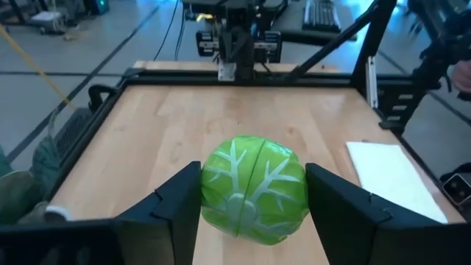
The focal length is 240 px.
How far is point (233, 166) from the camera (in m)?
0.09
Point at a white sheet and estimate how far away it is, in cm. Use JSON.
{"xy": [388, 175], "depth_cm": 47.5}
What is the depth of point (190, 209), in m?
0.08
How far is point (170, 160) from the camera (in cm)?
50.0
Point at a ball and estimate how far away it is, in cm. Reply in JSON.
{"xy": [254, 187], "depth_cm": 9.1}
